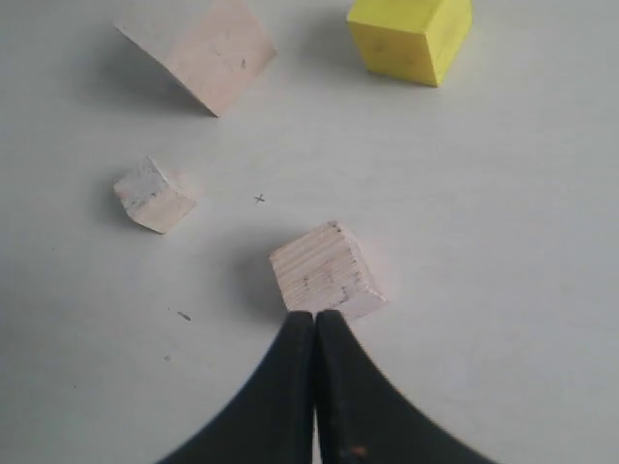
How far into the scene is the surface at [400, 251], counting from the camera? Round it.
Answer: 33 centimetres
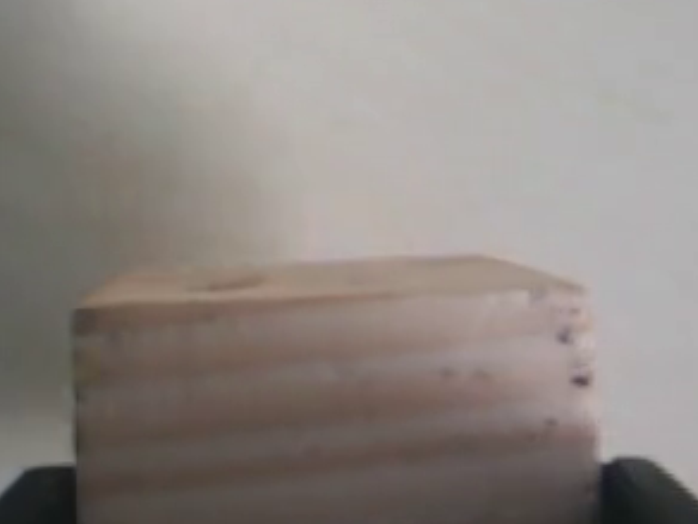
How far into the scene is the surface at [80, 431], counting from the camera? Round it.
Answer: 10 centimetres
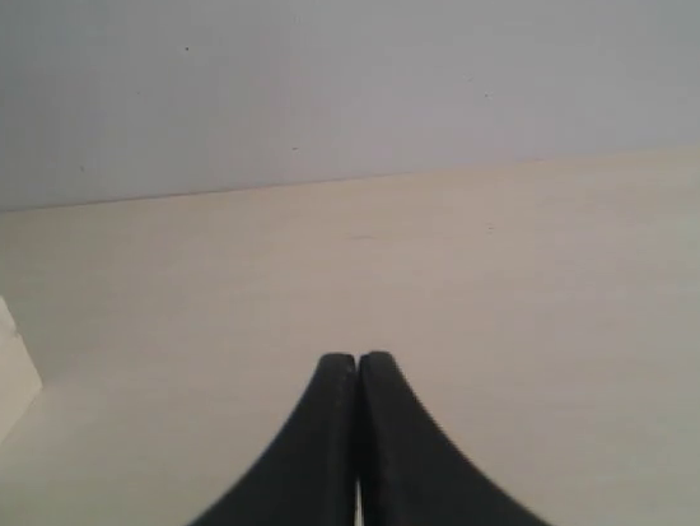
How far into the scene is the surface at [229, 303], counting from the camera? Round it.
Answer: 53 centimetres
